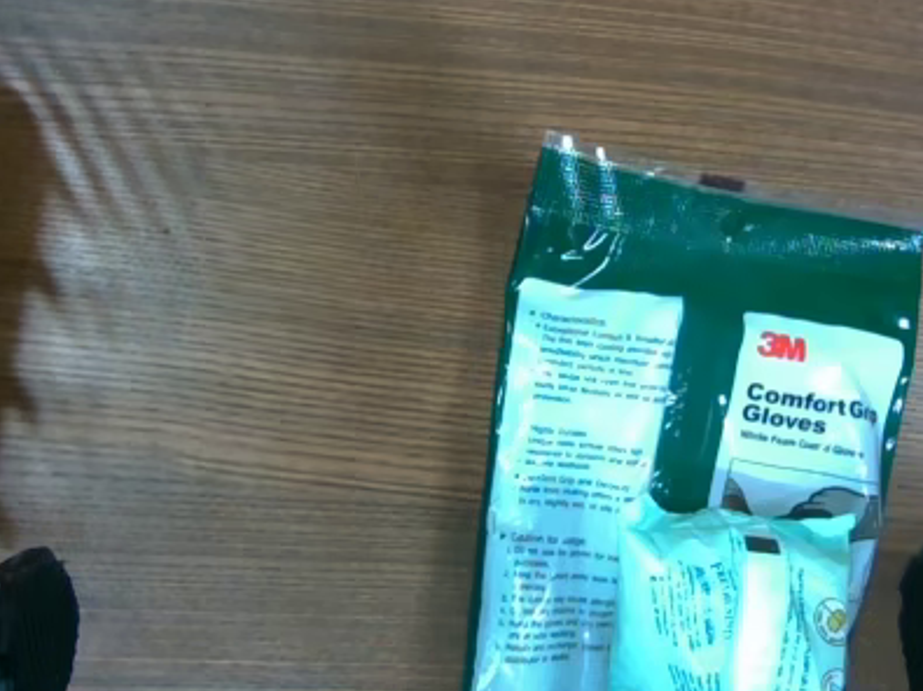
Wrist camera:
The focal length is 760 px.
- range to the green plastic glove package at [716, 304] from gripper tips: 15.9 centimeters.
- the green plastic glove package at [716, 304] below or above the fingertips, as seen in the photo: Above.
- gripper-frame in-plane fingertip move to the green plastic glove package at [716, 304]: Right 6.5 centimeters, down 2.7 centimeters.
